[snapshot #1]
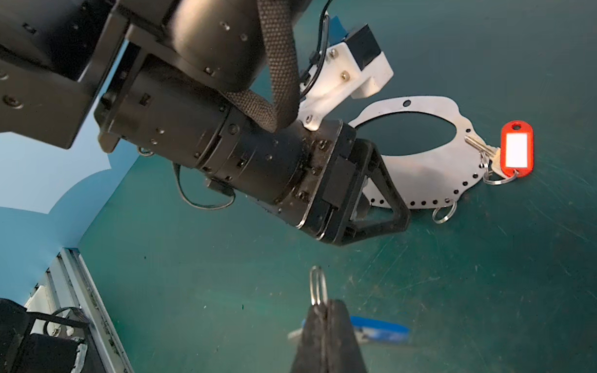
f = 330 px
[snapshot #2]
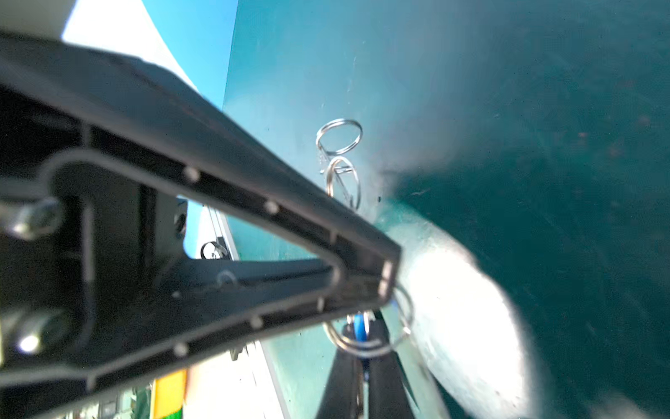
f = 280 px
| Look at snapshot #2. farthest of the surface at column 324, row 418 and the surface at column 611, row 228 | The surface at column 611, row 228 |
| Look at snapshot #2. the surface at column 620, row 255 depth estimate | 0.087 meters |
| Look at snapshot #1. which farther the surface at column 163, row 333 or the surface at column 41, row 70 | The surface at column 163, row 333 |
